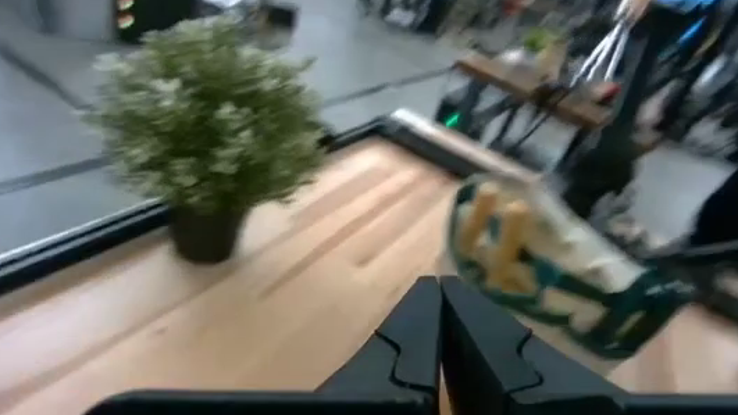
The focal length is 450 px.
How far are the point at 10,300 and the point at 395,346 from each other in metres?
0.419

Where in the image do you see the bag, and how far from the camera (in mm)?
(502, 242), 366 mm

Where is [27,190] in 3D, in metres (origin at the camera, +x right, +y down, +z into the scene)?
(-1.333, -0.063, 1.817)

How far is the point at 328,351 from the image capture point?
0.405 metres

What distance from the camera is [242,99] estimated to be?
0.347 metres

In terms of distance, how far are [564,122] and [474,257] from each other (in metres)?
1.454

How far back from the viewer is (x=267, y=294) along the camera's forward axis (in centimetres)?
44.4

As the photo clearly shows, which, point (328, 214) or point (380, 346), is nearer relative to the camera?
point (380, 346)

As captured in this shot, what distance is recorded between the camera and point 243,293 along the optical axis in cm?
43.7

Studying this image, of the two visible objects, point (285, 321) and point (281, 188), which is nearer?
point (281, 188)

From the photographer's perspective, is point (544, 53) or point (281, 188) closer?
point (281, 188)

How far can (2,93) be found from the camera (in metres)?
2.342

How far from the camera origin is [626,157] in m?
0.635

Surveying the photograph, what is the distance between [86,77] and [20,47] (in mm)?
485

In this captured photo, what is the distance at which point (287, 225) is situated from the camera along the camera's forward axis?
0.544 meters

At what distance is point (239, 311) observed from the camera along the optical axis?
418 mm

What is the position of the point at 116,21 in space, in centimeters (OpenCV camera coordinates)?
(-172.6, -127.2, 319.9)

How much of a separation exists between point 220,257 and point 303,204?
157 millimetres
